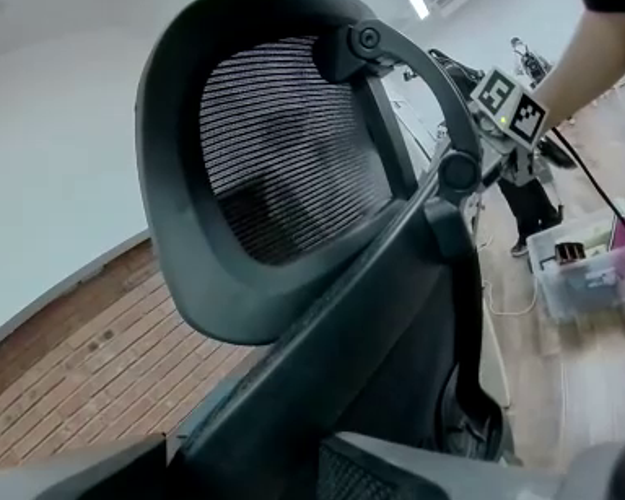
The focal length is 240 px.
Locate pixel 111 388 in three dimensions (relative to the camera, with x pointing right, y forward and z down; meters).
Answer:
(-0.683, 0.567, 0.468)

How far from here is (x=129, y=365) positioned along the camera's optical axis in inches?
25.31

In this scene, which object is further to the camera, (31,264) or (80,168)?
(80,168)

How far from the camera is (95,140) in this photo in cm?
78.9

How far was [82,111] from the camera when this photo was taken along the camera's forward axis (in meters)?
0.793

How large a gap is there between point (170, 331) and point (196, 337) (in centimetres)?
11.1

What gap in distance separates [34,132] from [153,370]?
1173mm

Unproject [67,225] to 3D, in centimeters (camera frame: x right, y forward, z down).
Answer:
(-84.0, 60.4, -14.0)

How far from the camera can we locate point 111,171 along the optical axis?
79.2 centimetres

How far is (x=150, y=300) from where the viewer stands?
793mm

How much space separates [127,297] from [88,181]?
0.503 m

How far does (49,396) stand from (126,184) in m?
0.877

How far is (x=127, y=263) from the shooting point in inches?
31.00

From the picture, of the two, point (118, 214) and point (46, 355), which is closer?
point (46, 355)

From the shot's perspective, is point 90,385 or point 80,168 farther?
point 80,168

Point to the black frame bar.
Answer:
[248, 482]

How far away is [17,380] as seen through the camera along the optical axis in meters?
0.346

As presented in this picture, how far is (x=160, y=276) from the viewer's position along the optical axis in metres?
0.856
